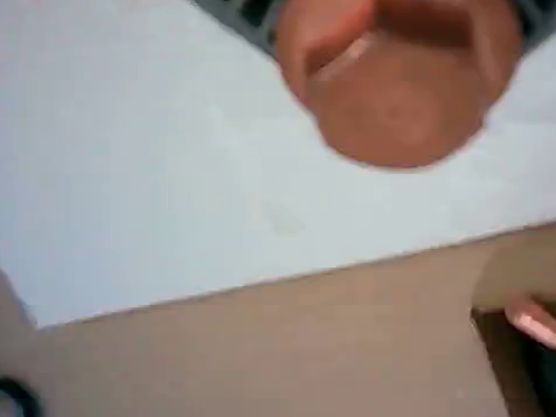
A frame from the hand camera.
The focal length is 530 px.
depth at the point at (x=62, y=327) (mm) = 342
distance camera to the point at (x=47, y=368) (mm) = 341
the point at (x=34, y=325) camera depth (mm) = 339
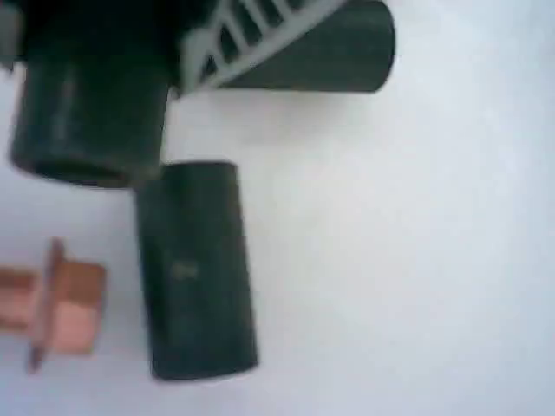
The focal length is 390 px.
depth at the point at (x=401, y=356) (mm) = 177
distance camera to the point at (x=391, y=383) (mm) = 179
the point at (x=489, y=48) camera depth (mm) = 162
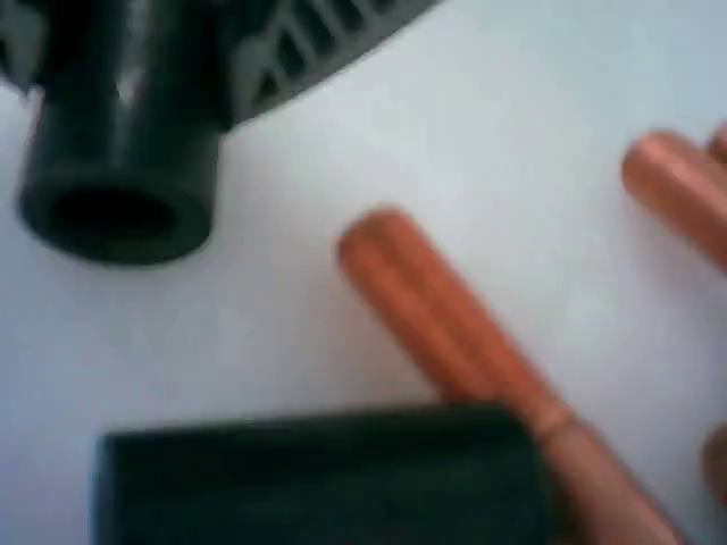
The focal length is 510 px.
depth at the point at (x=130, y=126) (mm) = 90
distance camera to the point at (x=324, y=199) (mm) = 136
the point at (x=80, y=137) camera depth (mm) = 89
